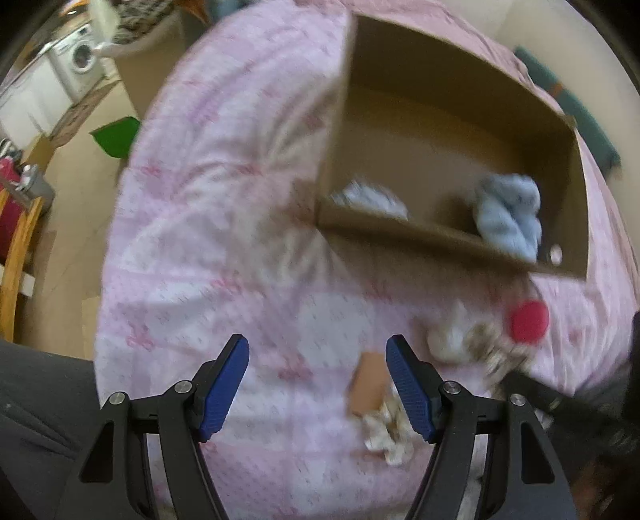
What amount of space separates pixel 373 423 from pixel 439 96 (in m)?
0.328

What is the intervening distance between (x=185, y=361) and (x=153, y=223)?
0.137 meters

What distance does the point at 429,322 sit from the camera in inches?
7.68

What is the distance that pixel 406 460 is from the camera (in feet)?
0.460

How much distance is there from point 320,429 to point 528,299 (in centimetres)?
26.4

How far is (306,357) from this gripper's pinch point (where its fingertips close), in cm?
5.4

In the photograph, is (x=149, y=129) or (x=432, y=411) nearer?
(x=432, y=411)

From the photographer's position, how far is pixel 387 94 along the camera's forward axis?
22.0 centimetres

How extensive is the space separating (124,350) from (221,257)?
11.4 cm

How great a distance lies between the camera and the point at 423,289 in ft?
0.667

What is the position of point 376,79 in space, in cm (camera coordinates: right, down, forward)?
(6.4, -20.9, 20.1)

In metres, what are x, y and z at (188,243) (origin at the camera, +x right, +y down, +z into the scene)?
(-0.111, -0.024, 0.192)

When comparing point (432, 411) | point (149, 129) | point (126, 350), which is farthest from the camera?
point (149, 129)

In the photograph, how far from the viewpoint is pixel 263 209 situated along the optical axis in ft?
0.665

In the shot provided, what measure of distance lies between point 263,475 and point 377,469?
3.30 inches

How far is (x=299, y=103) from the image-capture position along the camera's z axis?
10.11 inches

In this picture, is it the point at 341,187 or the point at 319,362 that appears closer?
the point at 319,362

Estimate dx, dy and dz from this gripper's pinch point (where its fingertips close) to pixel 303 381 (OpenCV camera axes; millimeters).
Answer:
(-10, 46, 40)

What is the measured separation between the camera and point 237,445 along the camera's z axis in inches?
5.44

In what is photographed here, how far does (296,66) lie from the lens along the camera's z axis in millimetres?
288

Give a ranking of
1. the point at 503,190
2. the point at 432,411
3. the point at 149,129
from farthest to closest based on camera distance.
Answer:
the point at 149,129
the point at 503,190
the point at 432,411

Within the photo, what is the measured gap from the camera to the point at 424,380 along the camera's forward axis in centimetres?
7.6

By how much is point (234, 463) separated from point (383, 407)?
119mm

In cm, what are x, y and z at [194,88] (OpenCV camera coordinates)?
(-15.5, -23.1, 21.6)

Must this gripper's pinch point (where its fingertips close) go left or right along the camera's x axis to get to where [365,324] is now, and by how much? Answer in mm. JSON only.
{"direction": "right", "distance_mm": 38}

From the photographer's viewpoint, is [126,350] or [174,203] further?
[174,203]

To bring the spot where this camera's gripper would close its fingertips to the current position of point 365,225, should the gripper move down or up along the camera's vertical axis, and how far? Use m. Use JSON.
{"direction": "up", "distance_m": 0.068}
